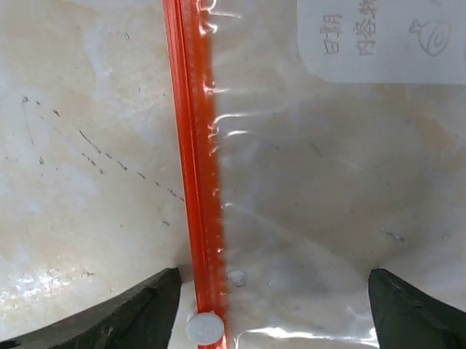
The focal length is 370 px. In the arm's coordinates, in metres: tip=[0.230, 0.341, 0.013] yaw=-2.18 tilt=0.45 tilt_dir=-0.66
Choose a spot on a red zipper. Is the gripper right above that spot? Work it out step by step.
Red zipper: at (194, 180)
Going straight down, the gripper lands at: (274, 269)
Offset right in the picture ≈ -0.029 m
Offset up in the picture ≈ 0.037 m
Picture right, in the arm's axes = (cos(yaw), sin(yaw)) = (cos(-2.18), sin(-2.18)) = (-0.572, -0.820)
Picture up, in the arm's axes = (-sin(yaw), cos(yaw)) = (0.820, -0.572)
Move = offset right × picture right + offset up × picture up = -0.029 × (-0.572, -0.820) + 0.037 × (0.820, -0.572) = (0.047, 0.003) m
Target = tip + move = (0.230, 0.341) + (0.047, 0.003) = (0.277, 0.344) m
Length of the move = √(0.047² + 0.003²) = 0.047 m
Lined up (within 0.02 m)? 0.047 ≥ 0.02, so no
